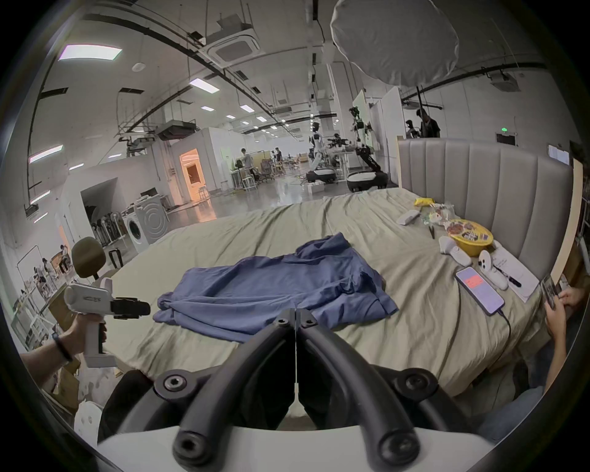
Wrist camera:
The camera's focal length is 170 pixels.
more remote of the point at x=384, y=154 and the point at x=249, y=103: the point at x=249, y=103
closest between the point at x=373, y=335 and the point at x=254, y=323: the point at x=373, y=335
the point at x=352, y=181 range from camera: 2.74m
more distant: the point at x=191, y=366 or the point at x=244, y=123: the point at x=244, y=123
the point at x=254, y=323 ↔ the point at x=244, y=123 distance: 8.47m
